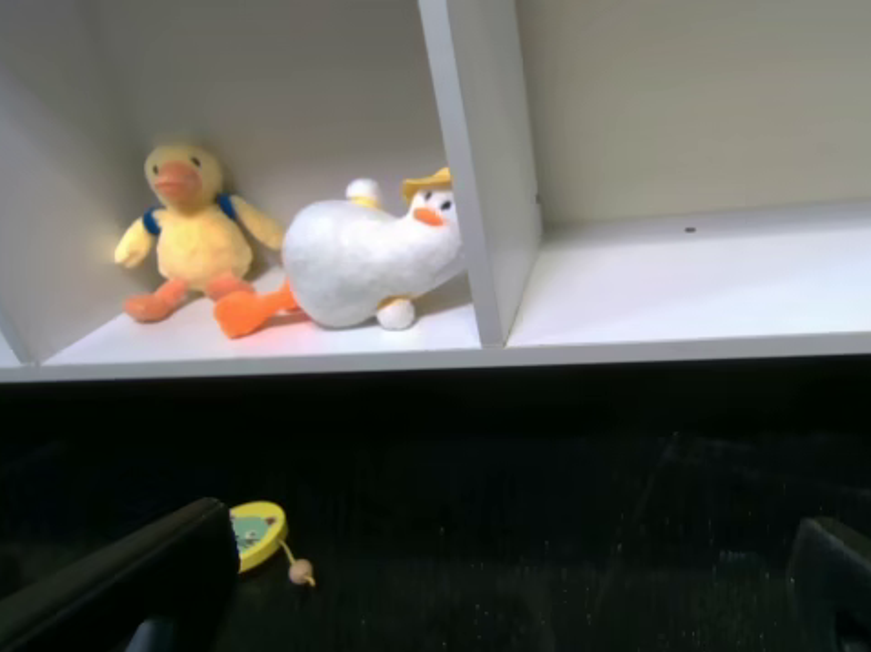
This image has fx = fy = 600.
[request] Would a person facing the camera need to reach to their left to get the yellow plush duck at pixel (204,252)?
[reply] no
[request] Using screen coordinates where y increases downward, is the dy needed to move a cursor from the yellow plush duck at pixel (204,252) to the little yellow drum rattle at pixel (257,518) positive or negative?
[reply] positive
